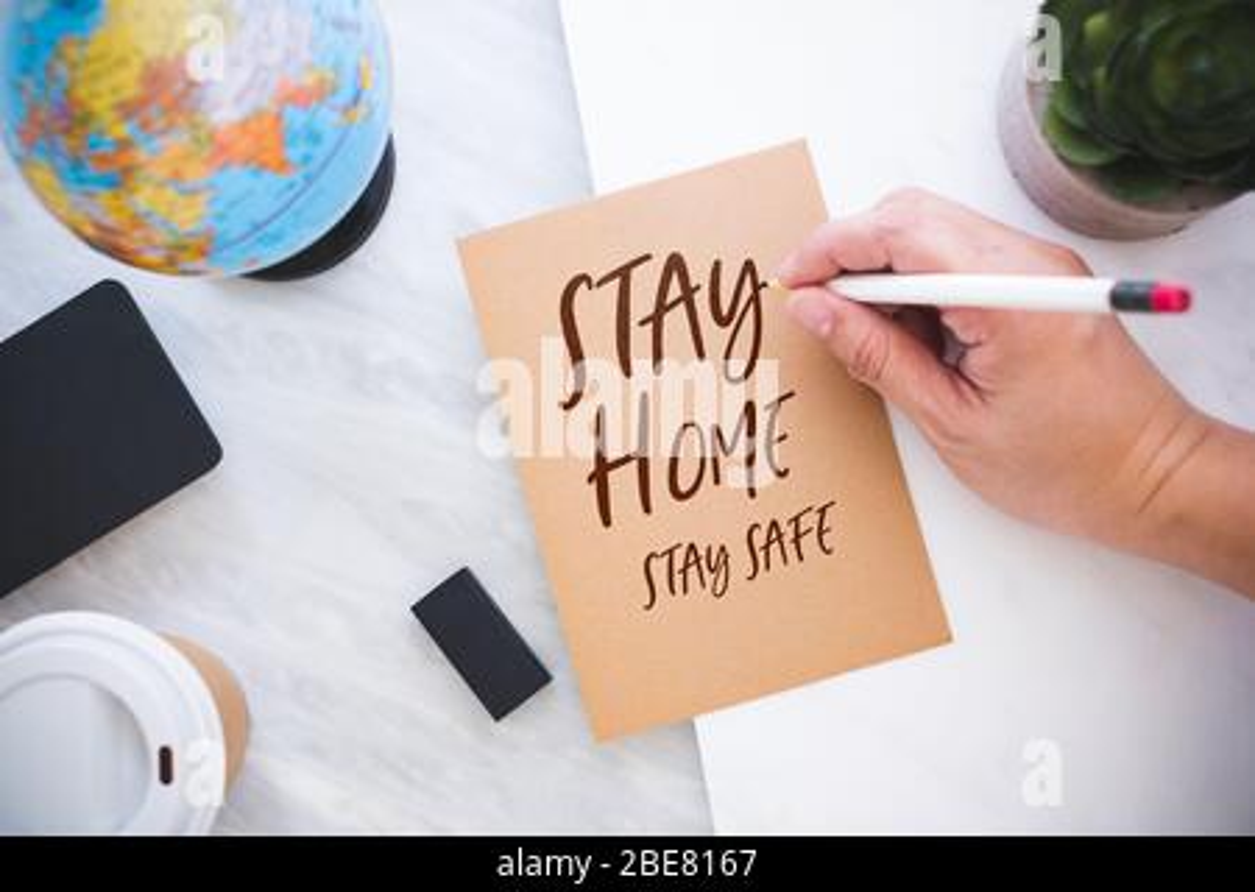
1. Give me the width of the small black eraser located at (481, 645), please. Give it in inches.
1.1
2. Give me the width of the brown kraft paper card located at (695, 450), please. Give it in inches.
5.8
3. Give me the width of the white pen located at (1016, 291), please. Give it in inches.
0.4
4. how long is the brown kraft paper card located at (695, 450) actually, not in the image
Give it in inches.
8.5
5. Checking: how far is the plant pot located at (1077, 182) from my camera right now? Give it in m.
0.482
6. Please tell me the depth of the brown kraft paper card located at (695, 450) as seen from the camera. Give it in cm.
51.7
